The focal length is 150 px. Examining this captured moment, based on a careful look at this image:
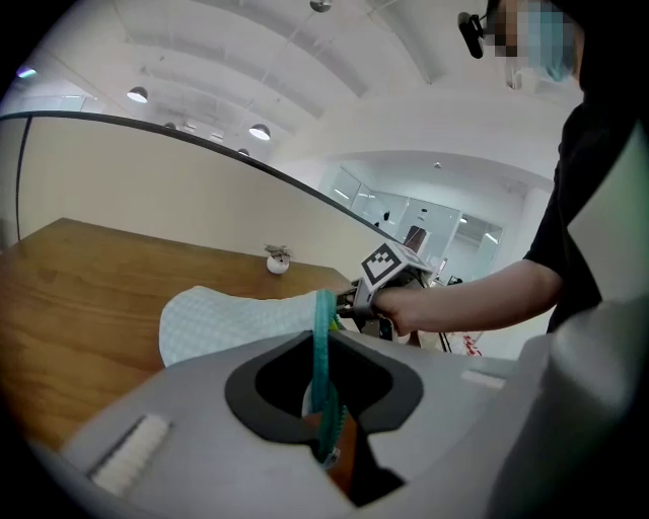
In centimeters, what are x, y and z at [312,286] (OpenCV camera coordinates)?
(-2.2, 9.0, 44.4)

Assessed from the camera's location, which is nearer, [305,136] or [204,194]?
[204,194]

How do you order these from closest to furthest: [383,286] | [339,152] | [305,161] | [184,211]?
[383,286], [184,211], [339,152], [305,161]

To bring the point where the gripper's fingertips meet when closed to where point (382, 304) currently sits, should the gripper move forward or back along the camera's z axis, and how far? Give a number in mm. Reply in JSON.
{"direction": "forward", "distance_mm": 83}

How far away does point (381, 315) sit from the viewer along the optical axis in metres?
0.202

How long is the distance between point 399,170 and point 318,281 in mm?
4017

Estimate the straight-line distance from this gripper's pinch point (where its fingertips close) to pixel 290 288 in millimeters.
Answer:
284

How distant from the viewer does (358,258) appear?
817 millimetres

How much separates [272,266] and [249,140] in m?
5.440

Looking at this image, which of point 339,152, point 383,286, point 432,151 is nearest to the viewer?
point 383,286

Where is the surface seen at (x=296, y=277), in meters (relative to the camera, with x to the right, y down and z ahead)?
(-0.072, 0.064, 0.457)

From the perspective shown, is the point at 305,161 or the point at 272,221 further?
the point at 305,161

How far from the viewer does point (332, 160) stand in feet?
9.764

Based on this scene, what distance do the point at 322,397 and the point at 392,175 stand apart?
14.144 ft

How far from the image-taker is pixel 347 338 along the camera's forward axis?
0.290 feet

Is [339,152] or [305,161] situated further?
[305,161]

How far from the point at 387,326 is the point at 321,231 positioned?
0.458 m

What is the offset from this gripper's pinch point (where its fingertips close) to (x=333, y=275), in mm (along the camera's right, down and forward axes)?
(45, 25, 511)

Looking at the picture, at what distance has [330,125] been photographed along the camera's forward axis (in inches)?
110.25

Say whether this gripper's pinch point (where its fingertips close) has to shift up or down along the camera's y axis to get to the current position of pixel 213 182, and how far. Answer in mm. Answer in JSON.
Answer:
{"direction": "up", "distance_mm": 241}

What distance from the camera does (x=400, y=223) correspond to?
10.778ft

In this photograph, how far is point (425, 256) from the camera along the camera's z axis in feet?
9.209

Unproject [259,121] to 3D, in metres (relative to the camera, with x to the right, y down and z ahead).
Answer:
(-1.718, -3.814, 3.282)

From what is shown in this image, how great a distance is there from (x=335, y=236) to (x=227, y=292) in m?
0.480

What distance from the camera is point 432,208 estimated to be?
2.776m

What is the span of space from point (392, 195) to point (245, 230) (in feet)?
13.018

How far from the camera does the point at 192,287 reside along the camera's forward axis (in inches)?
8.82
